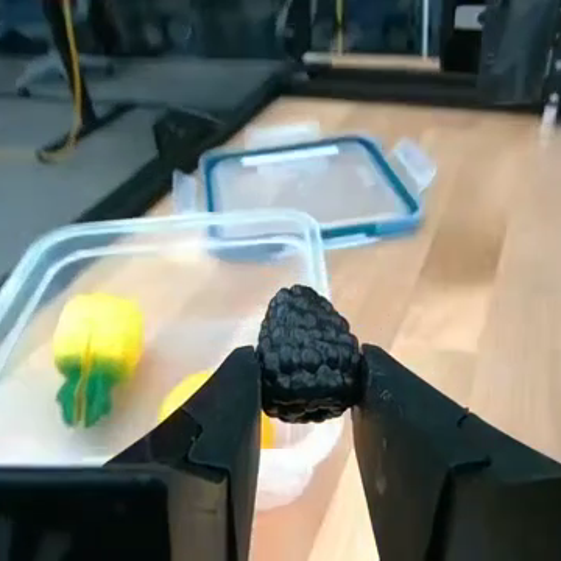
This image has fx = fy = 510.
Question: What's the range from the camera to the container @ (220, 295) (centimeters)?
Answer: ~34.9 centimeters

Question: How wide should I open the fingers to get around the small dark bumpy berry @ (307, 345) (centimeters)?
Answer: ~2.0 centimeters

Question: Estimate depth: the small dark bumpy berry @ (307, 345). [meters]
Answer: ~0.099 meters

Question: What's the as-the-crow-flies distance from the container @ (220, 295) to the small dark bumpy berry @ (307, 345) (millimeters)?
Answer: ~253 millimeters

